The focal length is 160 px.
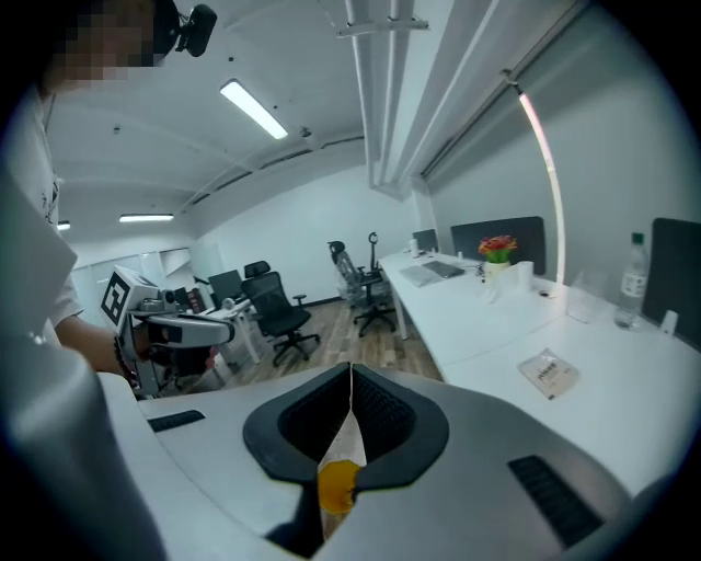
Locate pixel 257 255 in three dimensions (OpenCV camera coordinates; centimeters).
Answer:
(-209.6, -65.3, 342.4)

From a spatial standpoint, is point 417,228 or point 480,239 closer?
point 480,239

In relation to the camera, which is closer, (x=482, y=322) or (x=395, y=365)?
(x=482, y=322)

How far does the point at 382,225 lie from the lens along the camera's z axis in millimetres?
2971

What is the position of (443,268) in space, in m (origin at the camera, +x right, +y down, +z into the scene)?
(0.568, -0.098, 0.952)

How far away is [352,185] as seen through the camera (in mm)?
2885

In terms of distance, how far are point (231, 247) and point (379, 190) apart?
3561mm

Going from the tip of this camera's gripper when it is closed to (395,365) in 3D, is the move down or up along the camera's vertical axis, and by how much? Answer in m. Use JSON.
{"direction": "down", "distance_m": 0.641}

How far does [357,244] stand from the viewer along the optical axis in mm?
3115

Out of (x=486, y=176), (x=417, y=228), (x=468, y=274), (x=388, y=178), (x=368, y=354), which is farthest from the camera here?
(x=388, y=178)

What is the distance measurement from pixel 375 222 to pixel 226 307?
2691mm

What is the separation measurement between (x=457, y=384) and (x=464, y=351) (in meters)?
0.100

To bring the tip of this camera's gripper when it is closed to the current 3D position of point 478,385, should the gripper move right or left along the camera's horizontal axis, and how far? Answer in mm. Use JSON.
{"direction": "right", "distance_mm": 243}

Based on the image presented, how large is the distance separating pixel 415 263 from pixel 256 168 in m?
3.872

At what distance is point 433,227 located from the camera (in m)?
2.148

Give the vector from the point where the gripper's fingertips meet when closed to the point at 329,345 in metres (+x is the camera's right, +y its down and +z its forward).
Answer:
(-0.258, 0.675, 1.809)

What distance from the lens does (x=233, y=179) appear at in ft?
10.152

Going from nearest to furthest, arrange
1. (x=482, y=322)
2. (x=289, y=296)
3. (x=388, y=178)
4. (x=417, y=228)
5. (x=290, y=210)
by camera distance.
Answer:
(x=482, y=322) → (x=417, y=228) → (x=388, y=178) → (x=290, y=210) → (x=289, y=296)

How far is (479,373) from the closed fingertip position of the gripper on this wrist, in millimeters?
328

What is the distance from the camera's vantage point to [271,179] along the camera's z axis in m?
3.023

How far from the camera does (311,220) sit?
10.244ft

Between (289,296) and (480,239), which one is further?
(289,296)

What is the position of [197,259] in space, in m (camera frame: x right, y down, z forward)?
(-4.298, -0.723, 3.651)

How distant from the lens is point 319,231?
10.346ft

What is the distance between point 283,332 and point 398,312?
1.175 metres

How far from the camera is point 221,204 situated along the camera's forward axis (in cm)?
326.2

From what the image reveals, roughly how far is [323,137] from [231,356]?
4340 mm
